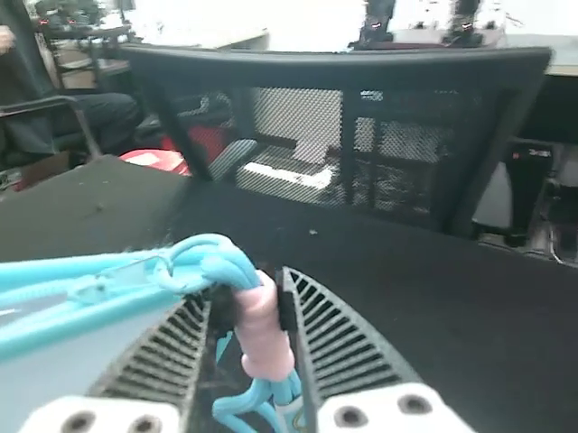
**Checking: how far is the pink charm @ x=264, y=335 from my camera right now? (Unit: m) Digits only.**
0.135

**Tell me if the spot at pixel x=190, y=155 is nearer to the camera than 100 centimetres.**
Yes.

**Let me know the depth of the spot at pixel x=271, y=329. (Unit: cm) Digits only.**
13.5

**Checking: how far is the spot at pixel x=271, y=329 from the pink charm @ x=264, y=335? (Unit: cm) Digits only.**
0.3

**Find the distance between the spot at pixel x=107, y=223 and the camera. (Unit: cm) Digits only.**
49.9

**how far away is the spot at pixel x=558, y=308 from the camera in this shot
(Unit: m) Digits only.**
0.344

